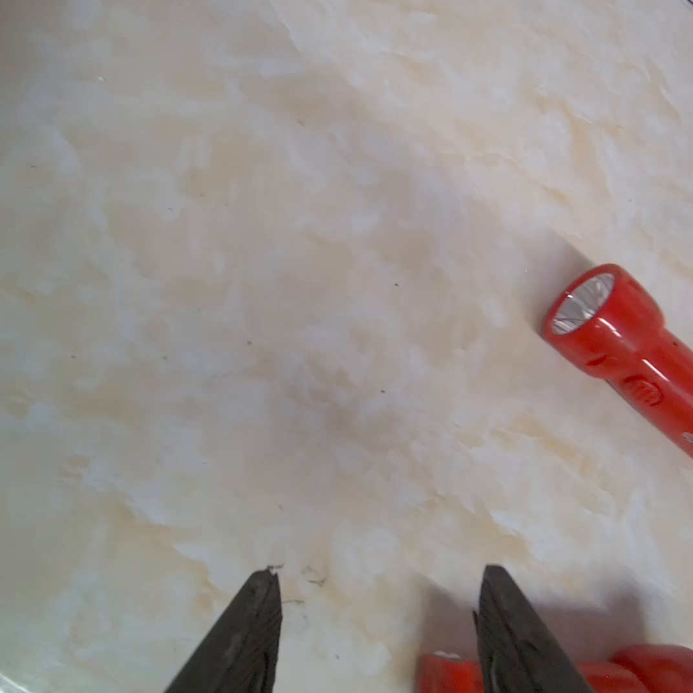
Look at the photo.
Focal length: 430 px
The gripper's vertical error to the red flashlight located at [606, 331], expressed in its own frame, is 0.4 inches up.
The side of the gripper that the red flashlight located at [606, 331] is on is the right.
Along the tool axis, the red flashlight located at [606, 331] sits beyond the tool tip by 4.3 inches.
